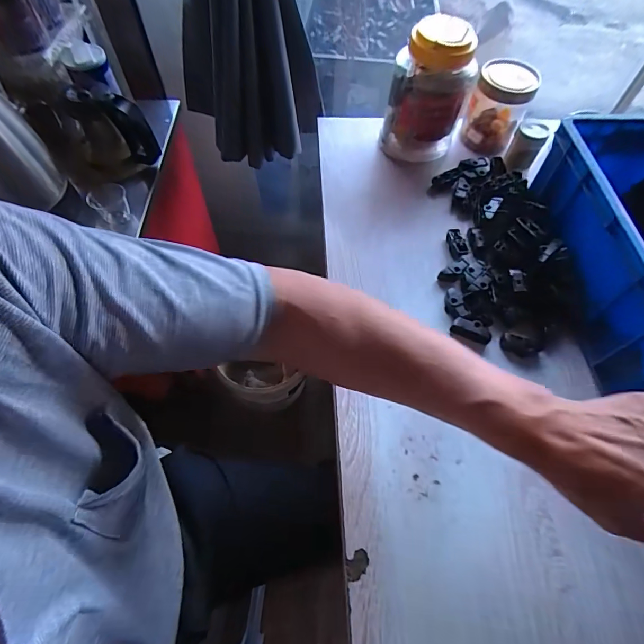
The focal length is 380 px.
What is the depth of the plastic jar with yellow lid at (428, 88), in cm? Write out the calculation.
Edges: (447, 14), (417, 162)
Physical size ≈ 22.2 cm
Size in the image = √((447 − 417)² + (162 − 14)²) = 151 px
Distance = focal length × physical size ÷ size in the image = 380 × 22.2 ÷ 151 = 55.9 cm
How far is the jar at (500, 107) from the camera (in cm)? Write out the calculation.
Edges: (519, 60), (472, 152)
Physical size ≈ 16.0 cm
Size in the image = √((519 − 472)² + (152 − 60)²) = 103 px
Distance = focal length × physical size ÷ size in the image = 380 × 16.0 ÷ 103 = 59.0 cm
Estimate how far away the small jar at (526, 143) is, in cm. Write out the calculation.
Edges: (539, 122), (511, 171)
Physical size ≈ 8.5 cm
Size in the image = √((539 − 511)² + (171 − 122)²) = 56 px
Distance = focal length × physical size ÷ size in the image = 380 × 8.5 ÷ 56 = 57.7 cm
